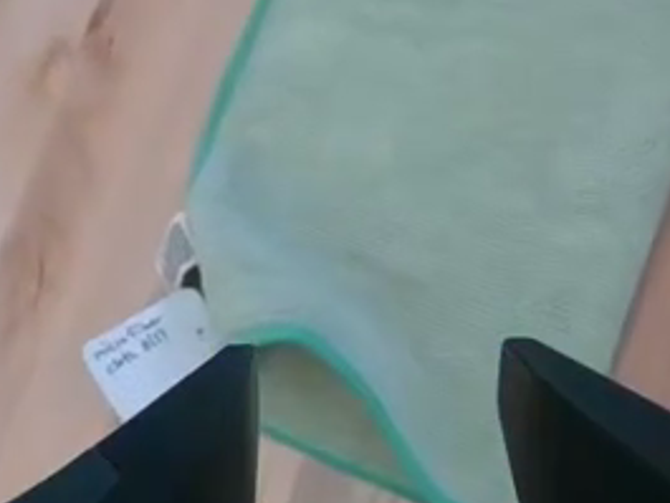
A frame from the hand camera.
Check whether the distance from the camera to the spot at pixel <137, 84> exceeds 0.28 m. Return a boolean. True
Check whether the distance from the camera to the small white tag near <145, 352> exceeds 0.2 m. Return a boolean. True
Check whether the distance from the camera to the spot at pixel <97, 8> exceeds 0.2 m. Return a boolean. True
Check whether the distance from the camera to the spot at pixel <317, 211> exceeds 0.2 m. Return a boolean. True
